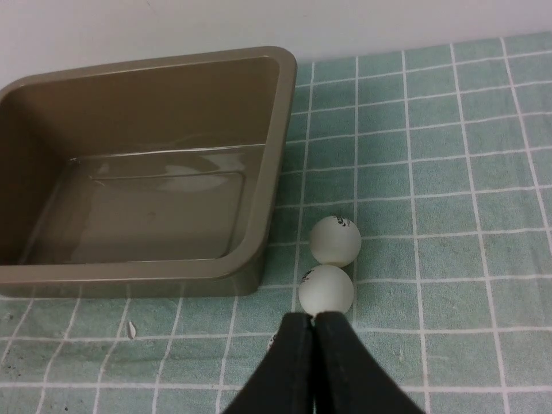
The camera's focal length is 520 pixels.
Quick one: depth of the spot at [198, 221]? About 48.0 cm.
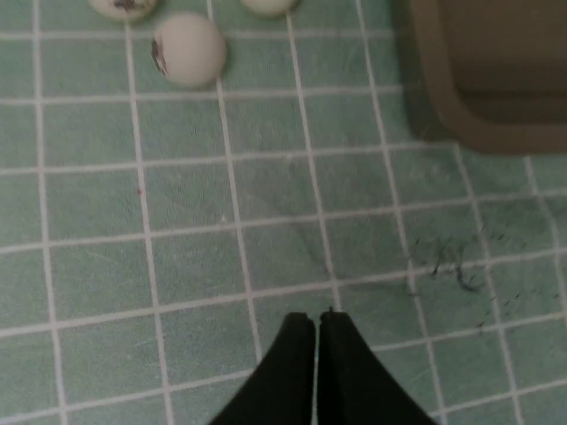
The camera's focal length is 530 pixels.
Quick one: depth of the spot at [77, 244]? About 27.1 cm.
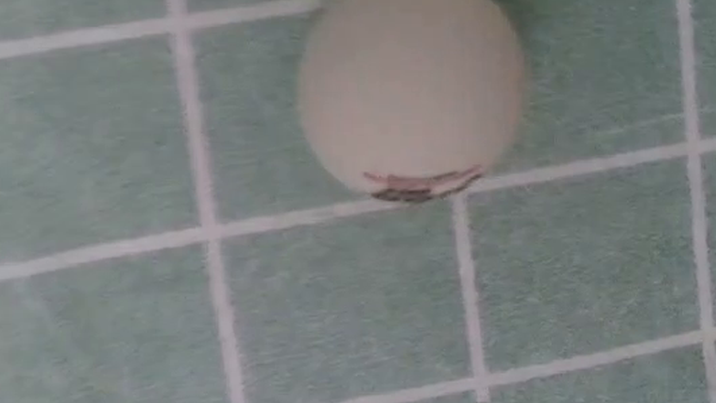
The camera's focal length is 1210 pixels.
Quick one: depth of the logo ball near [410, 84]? About 21.3 cm.
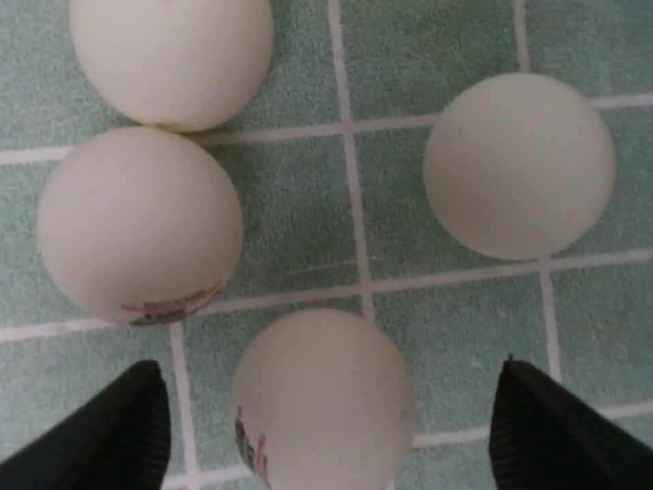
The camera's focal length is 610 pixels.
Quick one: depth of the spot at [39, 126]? About 14.1 cm.
